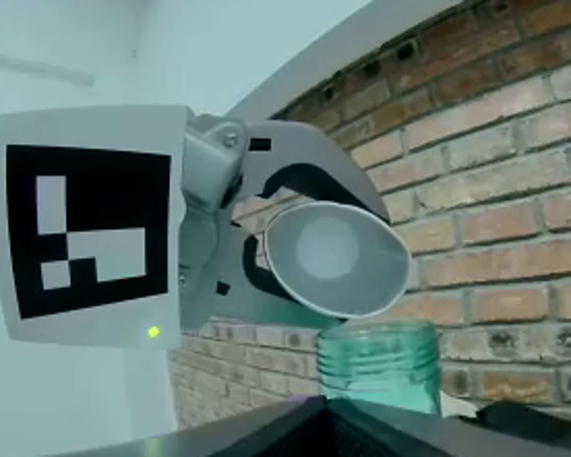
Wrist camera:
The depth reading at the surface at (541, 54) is 12.9 in.
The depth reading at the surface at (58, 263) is 3.6 in.
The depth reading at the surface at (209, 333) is 38.3 in.
